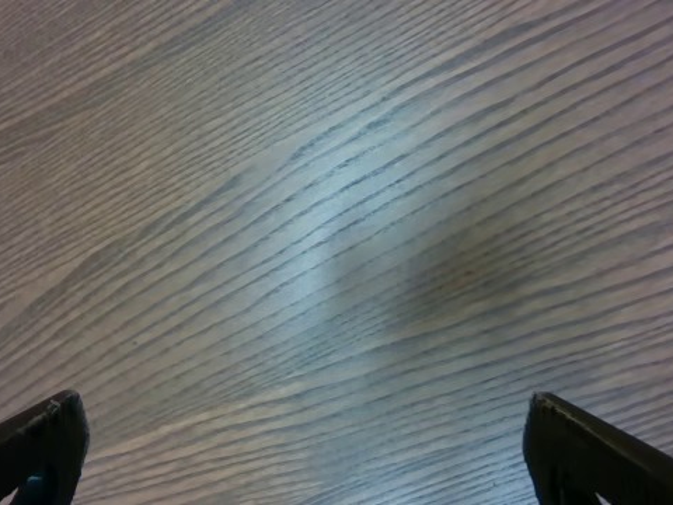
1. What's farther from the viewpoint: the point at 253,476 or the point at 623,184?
The point at 253,476.
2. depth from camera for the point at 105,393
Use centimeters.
28.8 cm.
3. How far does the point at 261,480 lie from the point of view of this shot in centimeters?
27.8 cm.
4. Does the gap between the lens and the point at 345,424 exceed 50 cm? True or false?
False.
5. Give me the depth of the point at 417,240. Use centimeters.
25.0 cm.
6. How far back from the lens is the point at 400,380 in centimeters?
25.9 cm.
